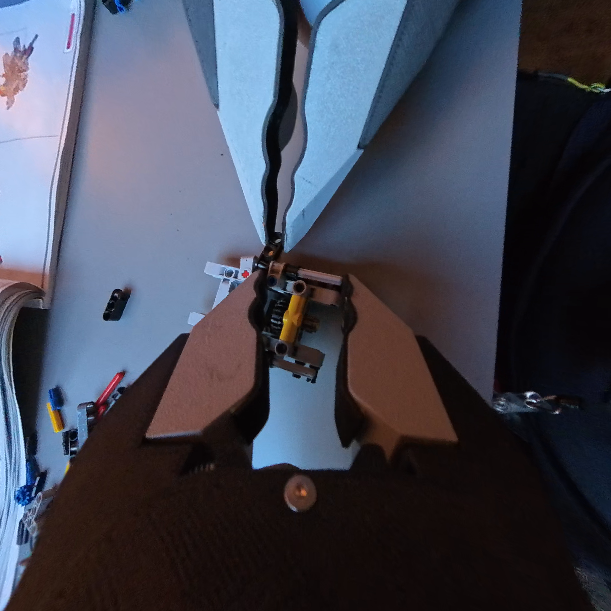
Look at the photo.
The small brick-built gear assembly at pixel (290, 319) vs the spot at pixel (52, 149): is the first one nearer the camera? Yes
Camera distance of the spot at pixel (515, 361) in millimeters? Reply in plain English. About 183 mm.
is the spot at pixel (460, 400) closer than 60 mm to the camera No
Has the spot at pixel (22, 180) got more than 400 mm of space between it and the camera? No
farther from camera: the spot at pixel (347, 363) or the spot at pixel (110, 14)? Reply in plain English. Farther: the spot at pixel (110, 14)
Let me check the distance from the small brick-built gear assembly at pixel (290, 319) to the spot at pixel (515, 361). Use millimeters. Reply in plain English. The distance is about 159 mm.
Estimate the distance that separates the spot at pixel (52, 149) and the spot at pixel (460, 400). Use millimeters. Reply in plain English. About 322 mm apart.
